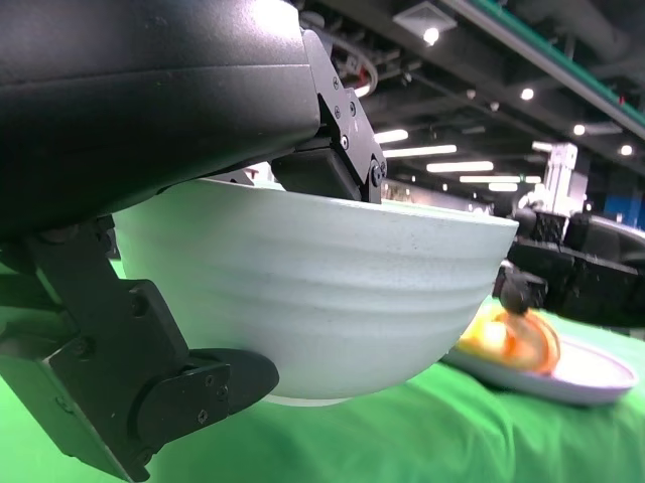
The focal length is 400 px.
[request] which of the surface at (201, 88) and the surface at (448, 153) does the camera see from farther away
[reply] the surface at (448, 153)
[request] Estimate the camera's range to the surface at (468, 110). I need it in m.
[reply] 5.64 m
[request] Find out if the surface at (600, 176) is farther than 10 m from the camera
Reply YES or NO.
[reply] NO
